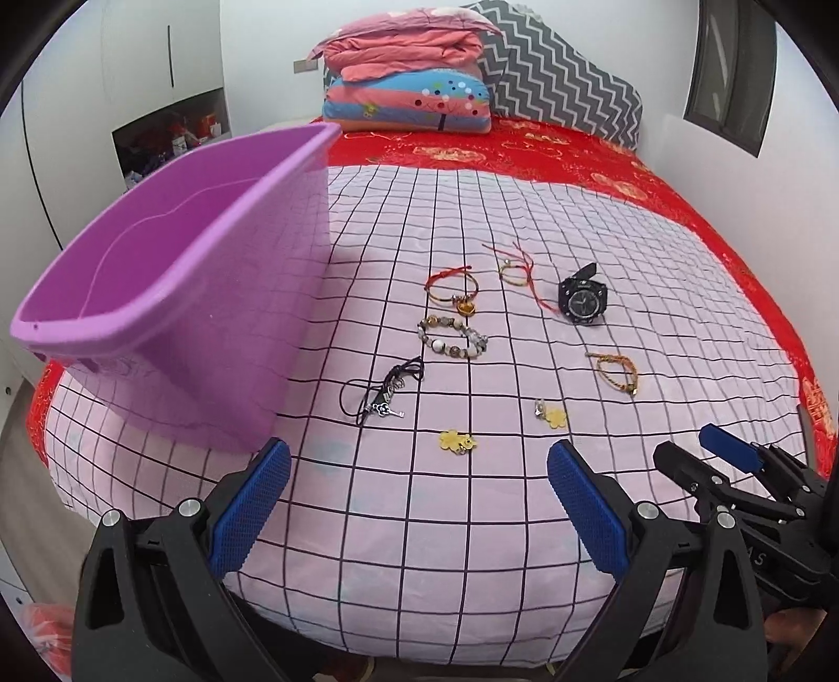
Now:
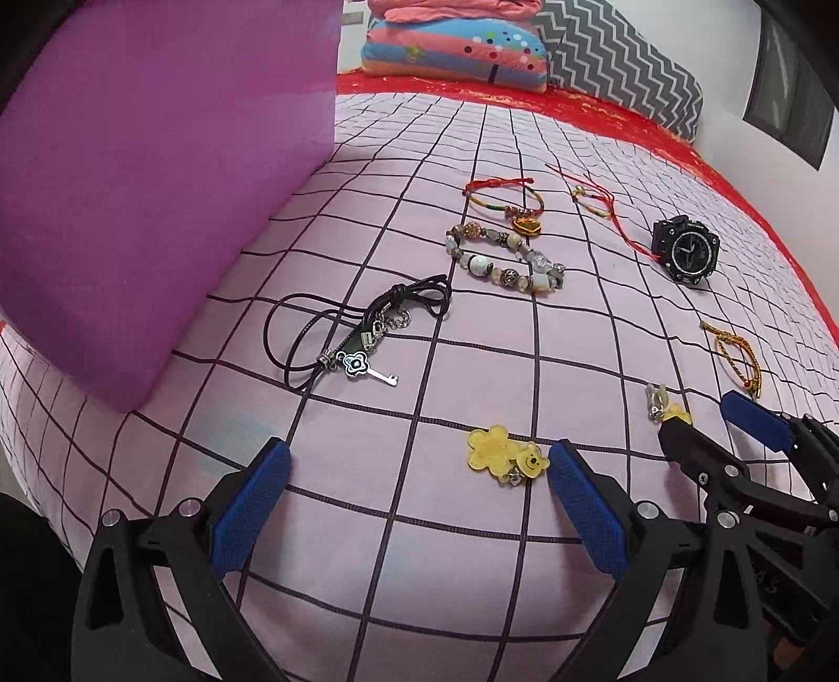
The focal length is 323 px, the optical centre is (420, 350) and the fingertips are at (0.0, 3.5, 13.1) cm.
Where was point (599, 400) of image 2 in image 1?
[504, 411]
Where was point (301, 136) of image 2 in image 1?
[309, 248]
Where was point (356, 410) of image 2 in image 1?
[387, 430]
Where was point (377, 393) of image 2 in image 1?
[395, 421]
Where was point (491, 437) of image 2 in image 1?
[449, 434]
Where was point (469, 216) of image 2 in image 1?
[429, 308]
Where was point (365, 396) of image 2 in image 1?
[390, 424]
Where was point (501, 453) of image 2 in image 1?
[454, 441]
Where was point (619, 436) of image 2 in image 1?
[516, 427]
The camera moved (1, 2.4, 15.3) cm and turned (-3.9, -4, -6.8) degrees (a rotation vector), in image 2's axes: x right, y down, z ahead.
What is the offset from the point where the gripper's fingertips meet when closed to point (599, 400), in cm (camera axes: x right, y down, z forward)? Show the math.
Match in image 1: (504, 411)
Lens distortion: too large to triangulate
Depth: about 12.9 cm
Right of the camera: about 8.1 cm
Down from the camera: about 2.3 cm
From the fingertips = (right, down, depth) - fingertips = (8.1, 2.3, 12.9) - (0.0, 3.5, 13.1) = (8.1, -1.2, -0.2) cm
Would closing now pinch that exact spot? no
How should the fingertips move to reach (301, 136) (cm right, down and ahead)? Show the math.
Match in image 1: (309, 248)
Lens distortion: too large to triangulate
Depth: about 19.6 cm
Right of the camera: about -9.1 cm
Down from the camera: about -16.5 cm
From the fingertips = (right, down, depth) - fingertips = (-9.1, -16.5, 19.6) - (0.0, 3.5, 13.1) = (-9.1, -20.0, 6.5) cm
Would closing now pinch that exact spot? no
